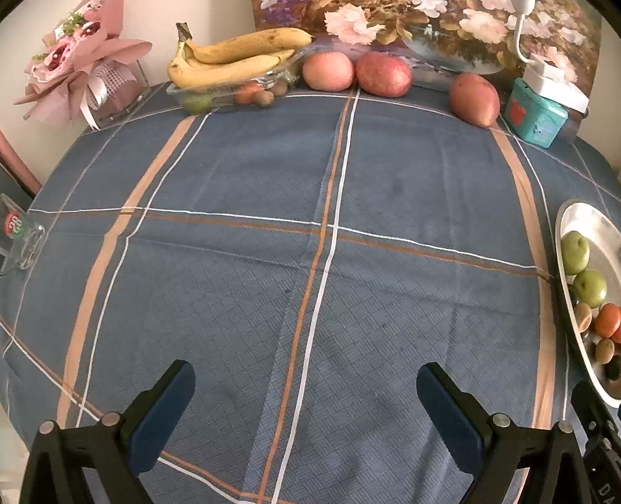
**Question:** Depth reading at the blue plaid tablecloth at (256, 187)?
**Answer:** Maybe 248 mm.

**Question:** What distance separates the spot at pixel (105, 261) from the camera?
**Answer:** That's 224 mm.

**Question:** Can you tell how far the spot at pixel (316, 270) is from the camera?
**Answer:** I'd estimate 200 mm.

**Question:** Need depth of the spot at pixel (434, 114) from the camera.
**Answer:** I'd estimate 297 mm.

